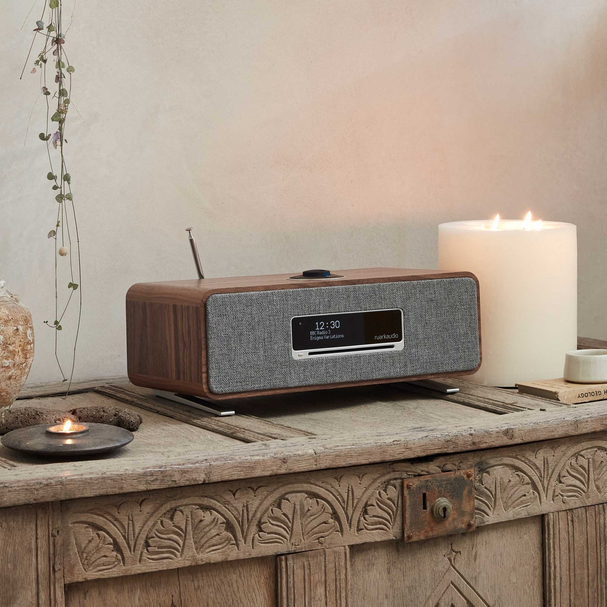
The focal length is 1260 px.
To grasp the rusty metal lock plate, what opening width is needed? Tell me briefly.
The rusty metal lock plate measures 0.10 meters across.
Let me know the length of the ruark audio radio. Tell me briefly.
At its longest, the ruark audio radio measures roughly 0.47 meters.
